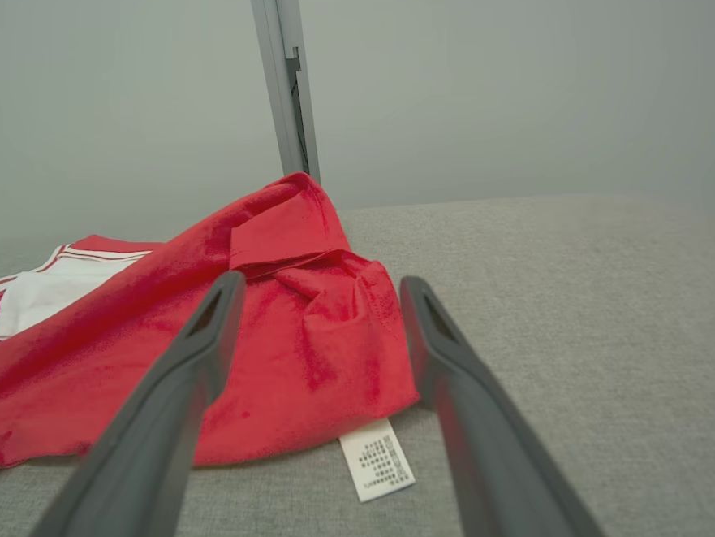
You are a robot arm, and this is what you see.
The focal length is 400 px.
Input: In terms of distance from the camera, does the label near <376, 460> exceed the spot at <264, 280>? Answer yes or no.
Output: no
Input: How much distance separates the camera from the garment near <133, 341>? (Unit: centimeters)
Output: 24.0 centimeters
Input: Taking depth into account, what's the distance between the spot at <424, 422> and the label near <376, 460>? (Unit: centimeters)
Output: 3.1 centimeters
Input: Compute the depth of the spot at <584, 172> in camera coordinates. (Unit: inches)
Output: 26.3 inches
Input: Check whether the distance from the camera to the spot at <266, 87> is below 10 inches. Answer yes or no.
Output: no
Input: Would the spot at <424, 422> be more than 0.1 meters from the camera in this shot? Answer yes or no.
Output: yes
